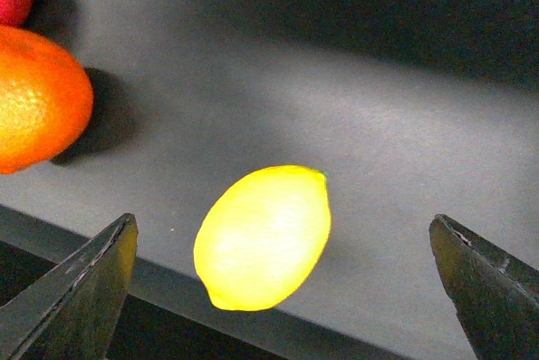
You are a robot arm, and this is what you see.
A card covers exactly one half of the image, left or right. Which half must it be if the orange located at (26,92) is showing? right
To line up the gripper with the orange located at (26,92), which way, left or right, should the gripper be moved in the camera's view? left
